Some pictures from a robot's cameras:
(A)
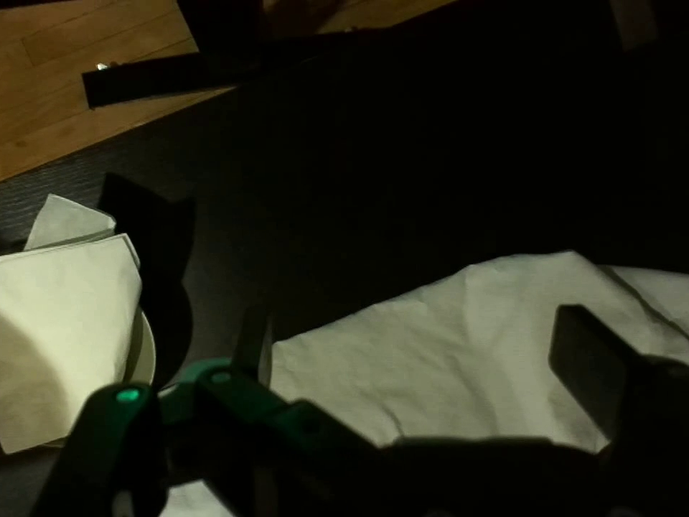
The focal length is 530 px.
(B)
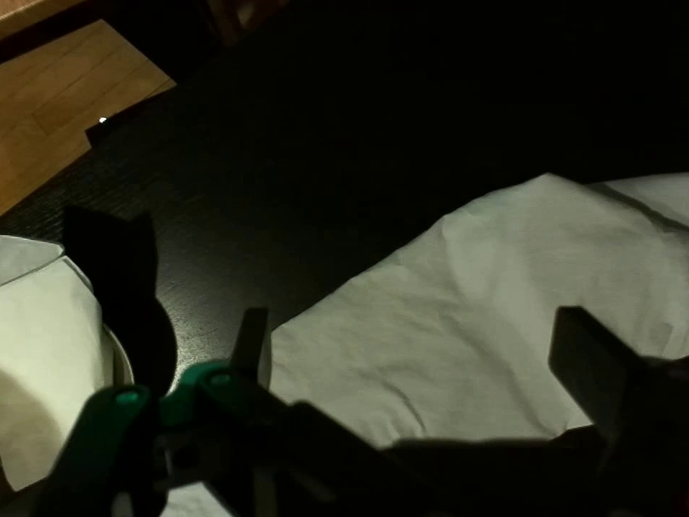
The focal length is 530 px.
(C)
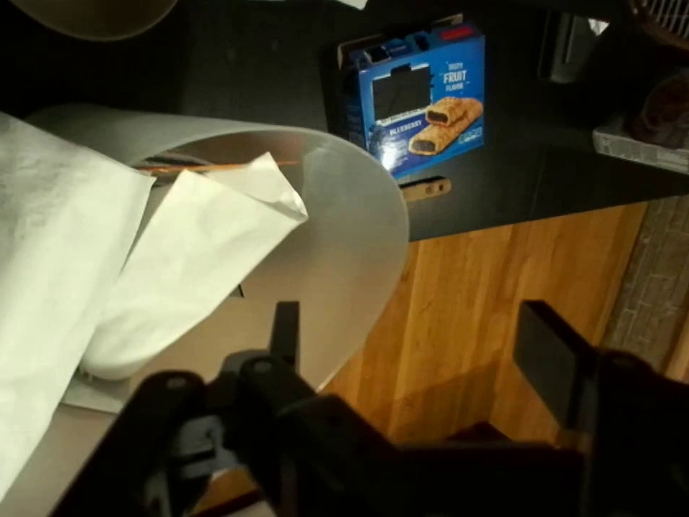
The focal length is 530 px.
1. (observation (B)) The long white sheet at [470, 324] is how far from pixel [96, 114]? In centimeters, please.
Approximately 117.2 centimeters.
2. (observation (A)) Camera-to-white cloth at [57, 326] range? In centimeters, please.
Depth: 42.9 centimeters.
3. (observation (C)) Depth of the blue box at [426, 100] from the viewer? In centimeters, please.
Estimated at 67.1 centimeters.
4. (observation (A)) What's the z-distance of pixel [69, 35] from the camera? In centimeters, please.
Roughly 122.8 centimeters from the viewpoint.
